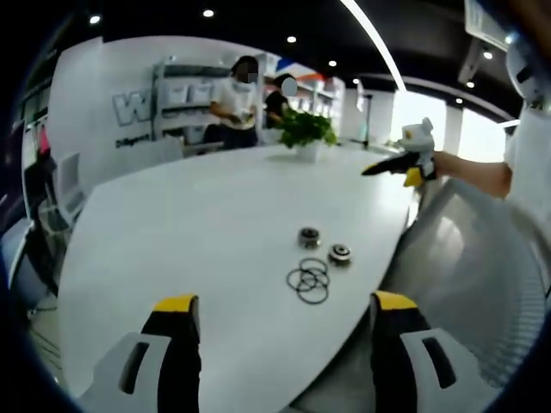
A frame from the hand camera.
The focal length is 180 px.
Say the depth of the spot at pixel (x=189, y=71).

about 165.8 cm

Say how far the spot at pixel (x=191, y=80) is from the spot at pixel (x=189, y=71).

about 26.6 cm

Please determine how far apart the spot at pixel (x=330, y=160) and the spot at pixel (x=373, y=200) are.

about 60.2 cm

